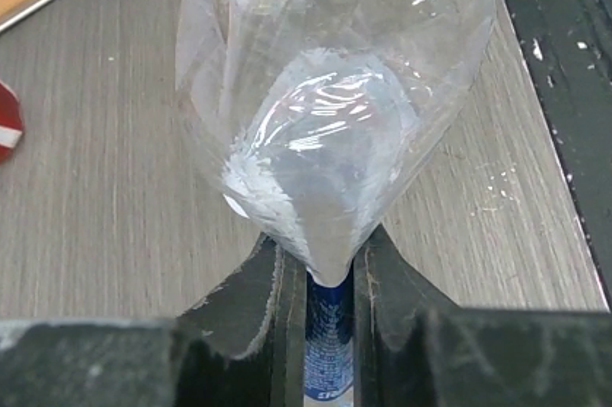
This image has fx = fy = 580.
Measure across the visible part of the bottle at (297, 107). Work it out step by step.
True size: about 5.1 cm
Opposite edges: (178, 94), (447, 125)
Apparent size = sqrt((447 - 178)^2 + (125 - 94)^2) = 271 px
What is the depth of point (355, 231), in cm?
10.2
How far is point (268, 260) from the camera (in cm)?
10.7
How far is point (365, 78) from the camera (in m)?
0.099
